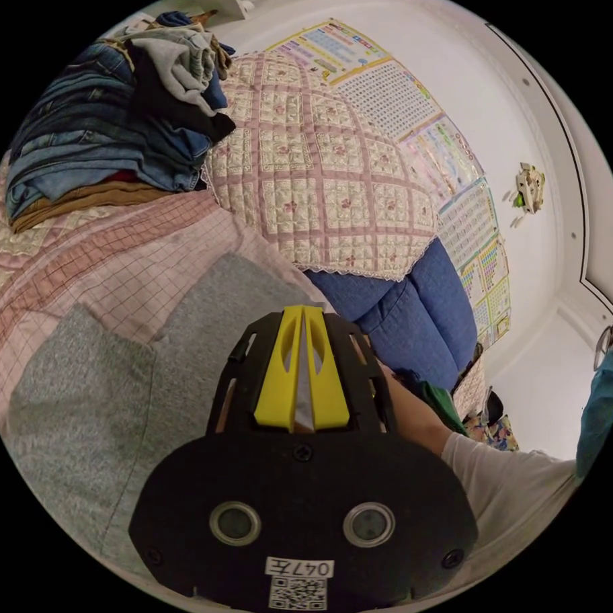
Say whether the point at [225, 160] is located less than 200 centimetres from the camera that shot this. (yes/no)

yes

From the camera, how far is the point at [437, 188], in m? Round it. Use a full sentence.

From where the picture was taken, the point at [437, 188] is about 2.20 metres away.

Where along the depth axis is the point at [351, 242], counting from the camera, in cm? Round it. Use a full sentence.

In this image, the depth of the point at [351, 242] is roughly 149 centimetres.

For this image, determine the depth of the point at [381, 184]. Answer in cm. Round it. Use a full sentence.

The distance from the camera to the point at [381, 184] is 138 centimetres.

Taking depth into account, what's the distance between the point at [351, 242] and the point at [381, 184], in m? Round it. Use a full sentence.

The vector from the point at [351, 242] to the point at [381, 184] has a length of 0.62 metres.

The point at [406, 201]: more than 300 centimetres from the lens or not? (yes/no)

no

